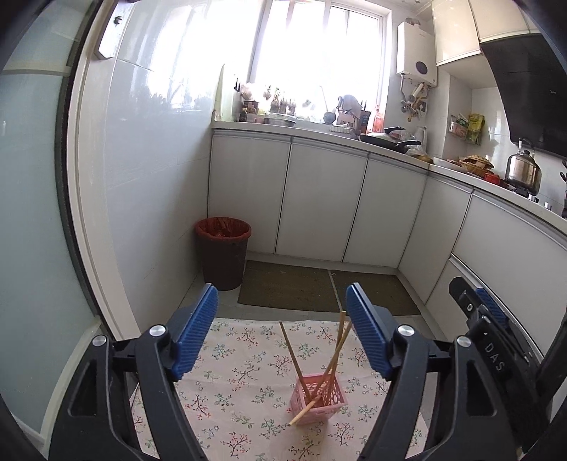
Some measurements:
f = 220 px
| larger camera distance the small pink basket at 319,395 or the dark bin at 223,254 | The dark bin |
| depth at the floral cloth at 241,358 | 43.7 centimetres |
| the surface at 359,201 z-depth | 112.9 centimetres |
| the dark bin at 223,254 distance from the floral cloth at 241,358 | 56.0 centimetres |
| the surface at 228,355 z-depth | 43.9 centimetres |
